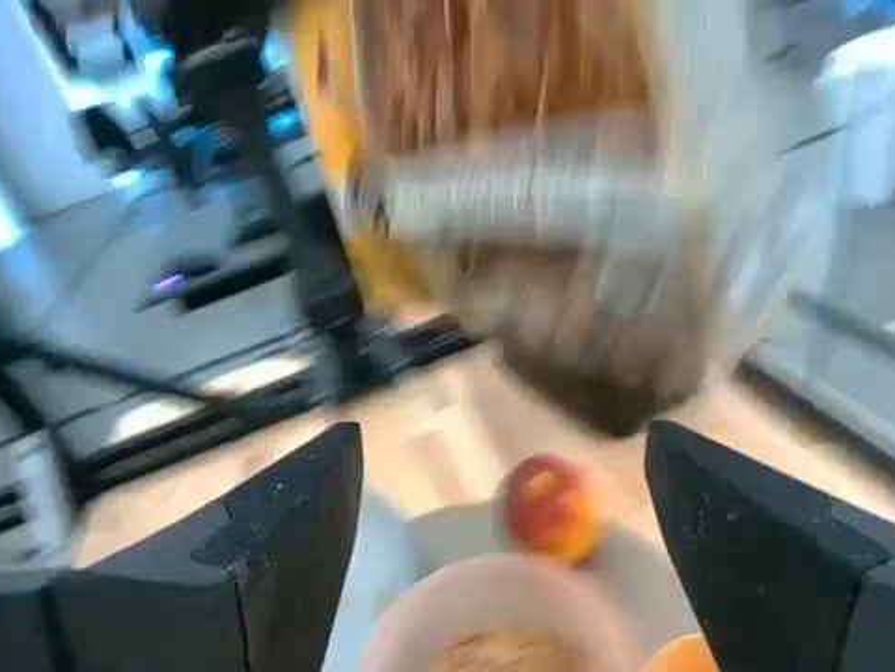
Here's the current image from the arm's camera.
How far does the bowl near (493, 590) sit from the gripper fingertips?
0.359 m
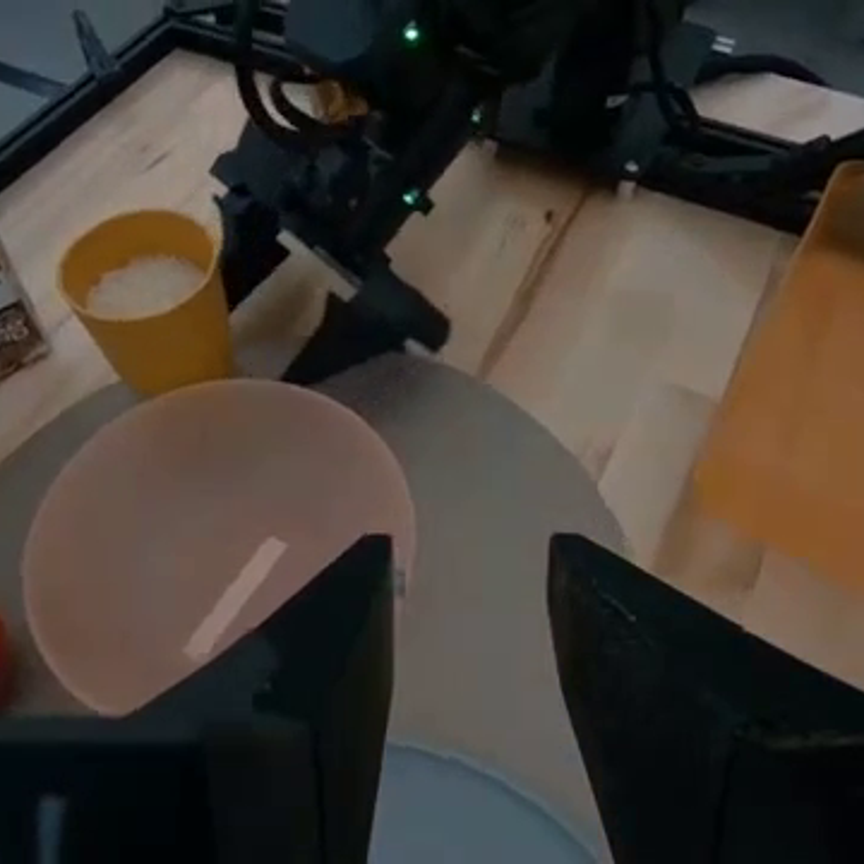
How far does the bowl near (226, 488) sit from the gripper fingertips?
0.320 m
